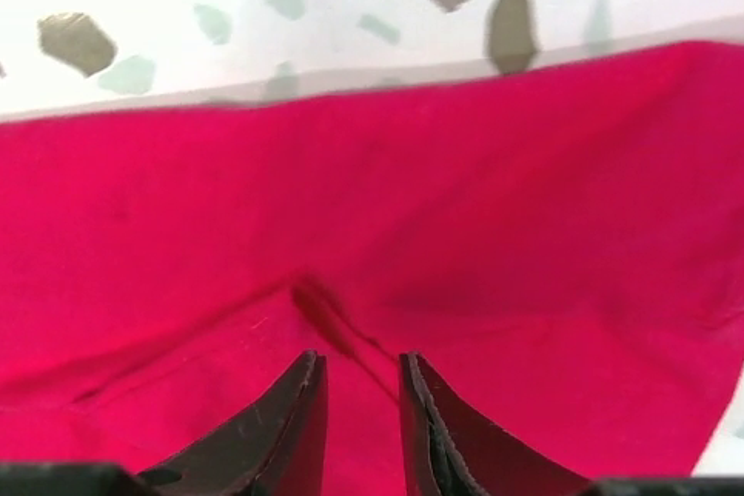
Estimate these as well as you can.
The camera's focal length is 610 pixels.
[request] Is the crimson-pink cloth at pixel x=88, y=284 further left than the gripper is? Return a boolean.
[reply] true
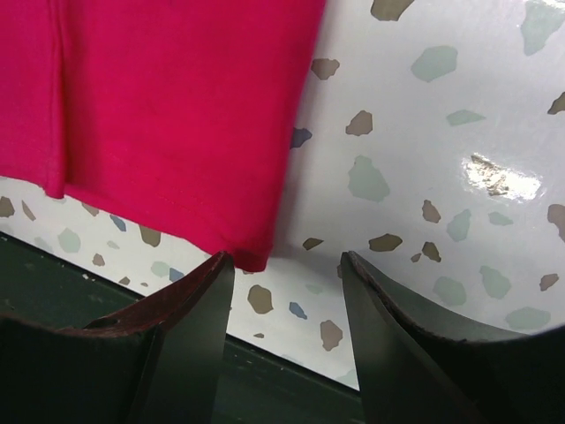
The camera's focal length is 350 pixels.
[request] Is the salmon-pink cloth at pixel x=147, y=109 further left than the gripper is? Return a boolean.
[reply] true
